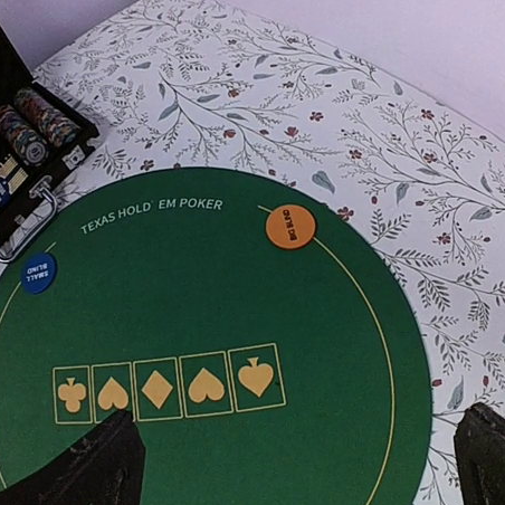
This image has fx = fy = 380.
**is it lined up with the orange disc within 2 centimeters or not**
No.

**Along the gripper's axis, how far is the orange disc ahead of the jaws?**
~28.4 centimeters.

